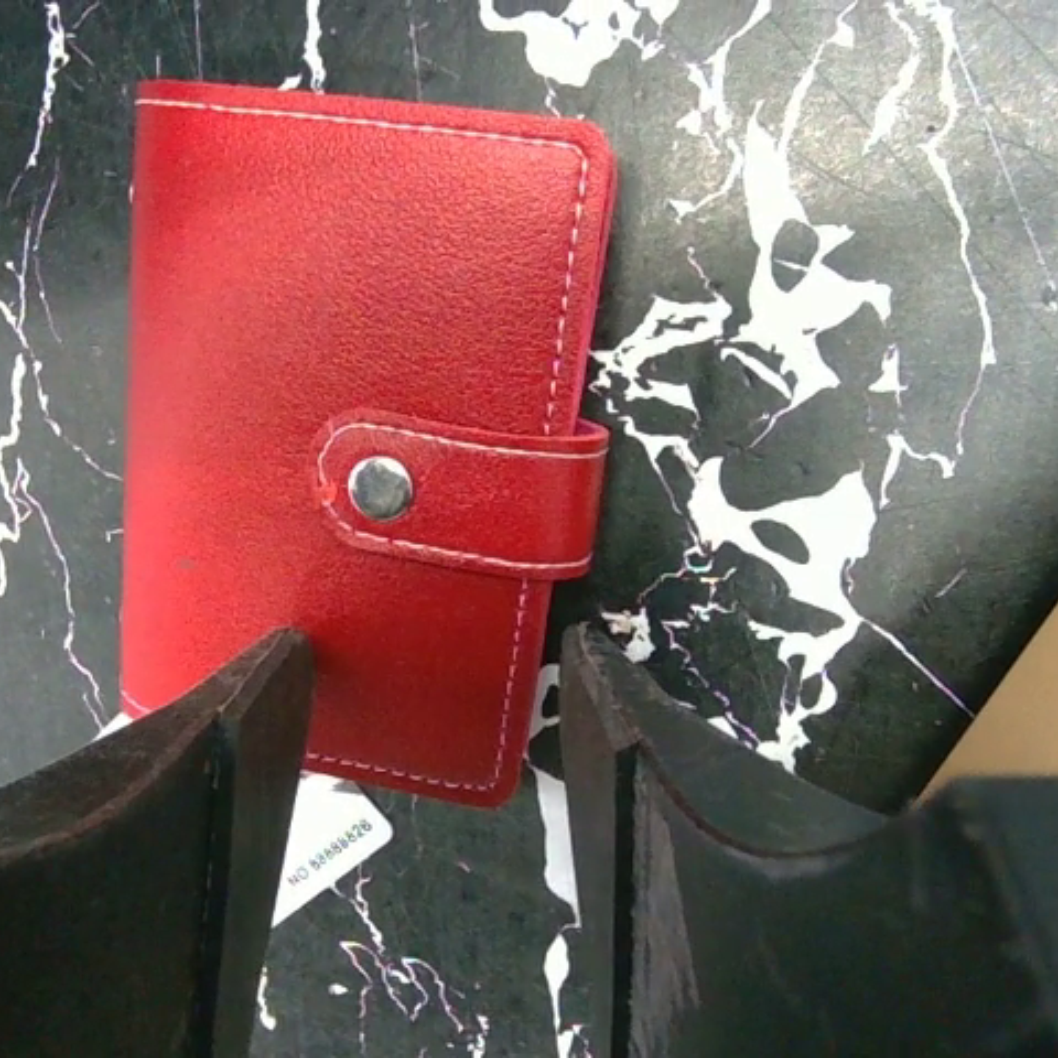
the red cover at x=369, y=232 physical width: 7 cm
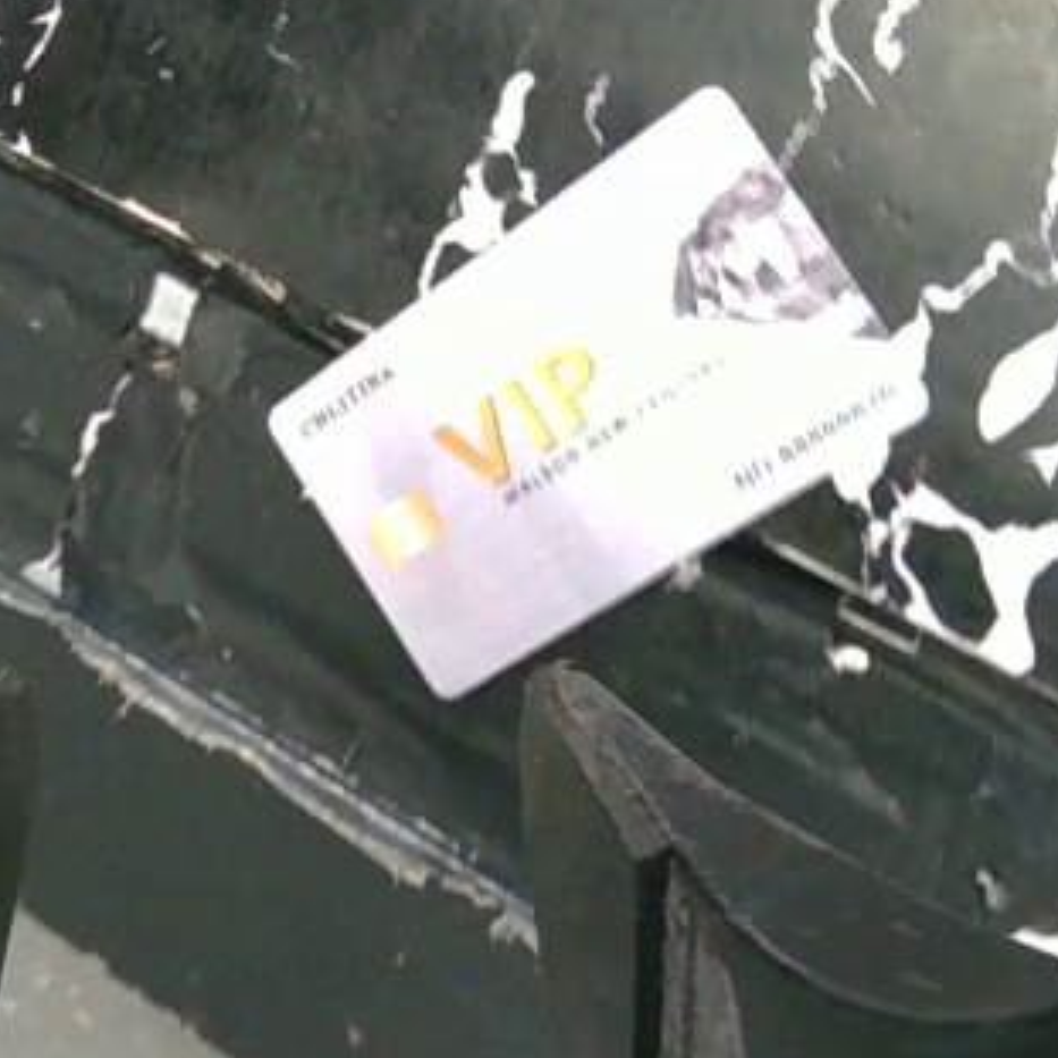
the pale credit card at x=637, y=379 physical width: 5 cm
